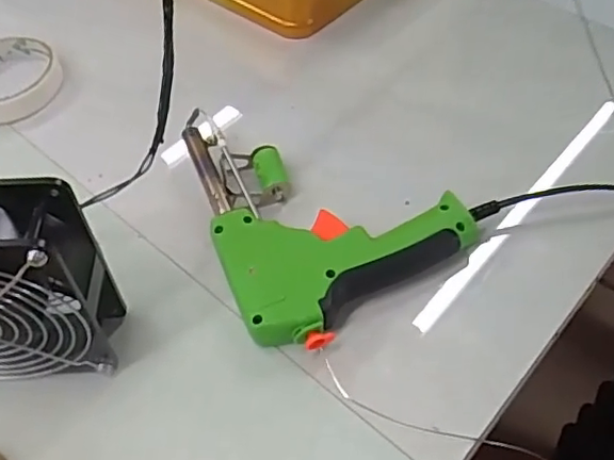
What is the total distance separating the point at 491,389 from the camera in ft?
1.105

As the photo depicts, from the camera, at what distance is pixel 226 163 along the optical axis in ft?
1.385

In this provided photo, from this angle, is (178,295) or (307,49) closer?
(178,295)

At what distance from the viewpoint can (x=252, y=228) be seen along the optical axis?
0.376 metres

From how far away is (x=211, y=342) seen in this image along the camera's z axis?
0.357 metres

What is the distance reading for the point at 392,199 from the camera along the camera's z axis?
1.396 feet

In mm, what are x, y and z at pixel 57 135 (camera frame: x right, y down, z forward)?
(-188, -71, 474)

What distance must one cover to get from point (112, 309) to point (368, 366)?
152mm

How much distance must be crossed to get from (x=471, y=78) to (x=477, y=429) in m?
0.278

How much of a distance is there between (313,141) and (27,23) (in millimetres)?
336

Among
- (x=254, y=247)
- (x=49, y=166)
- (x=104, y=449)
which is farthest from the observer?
(x=49, y=166)

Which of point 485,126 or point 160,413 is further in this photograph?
point 485,126

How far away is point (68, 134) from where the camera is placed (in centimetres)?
47.5

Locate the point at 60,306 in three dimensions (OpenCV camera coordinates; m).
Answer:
(-0.123, 0.038, 0.314)

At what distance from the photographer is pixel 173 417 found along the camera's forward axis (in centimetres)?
33.3

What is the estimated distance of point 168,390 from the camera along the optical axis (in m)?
0.342

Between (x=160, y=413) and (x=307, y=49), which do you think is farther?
(x=307, y=49)

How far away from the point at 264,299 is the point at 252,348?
0.093ft

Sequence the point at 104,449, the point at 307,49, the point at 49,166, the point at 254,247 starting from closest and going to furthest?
the point at 104,449 < the point at 254,247 < the point at 49,166 < the point at 307,49

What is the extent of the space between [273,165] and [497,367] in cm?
19.2

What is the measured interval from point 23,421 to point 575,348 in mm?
1040

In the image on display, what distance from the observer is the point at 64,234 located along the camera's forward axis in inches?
12.29

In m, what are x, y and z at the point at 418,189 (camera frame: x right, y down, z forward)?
(0.076, -0.028, 0.429)
